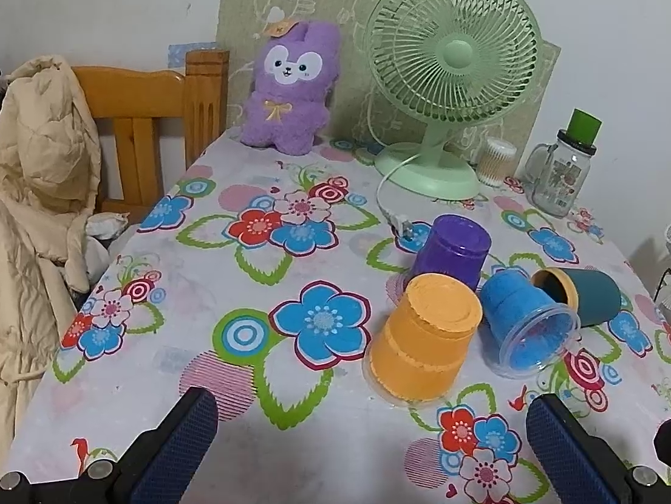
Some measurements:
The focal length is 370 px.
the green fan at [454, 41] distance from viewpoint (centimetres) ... 35
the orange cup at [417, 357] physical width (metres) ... 0.06
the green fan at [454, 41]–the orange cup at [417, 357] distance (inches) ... 14
